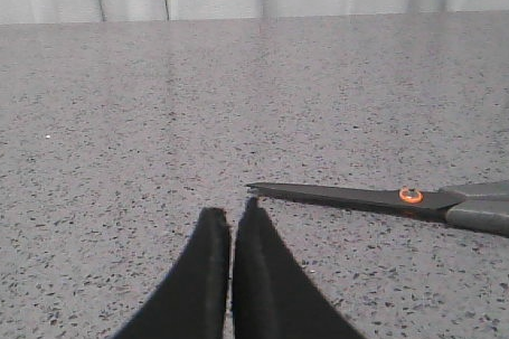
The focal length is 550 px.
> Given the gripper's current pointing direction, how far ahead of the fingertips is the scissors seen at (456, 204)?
Approximately 13.2 centimeters
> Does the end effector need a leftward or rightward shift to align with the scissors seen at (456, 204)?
Right
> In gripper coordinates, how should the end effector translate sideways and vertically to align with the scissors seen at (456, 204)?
10.9 centimeters to the right, 7.3 centimeters down
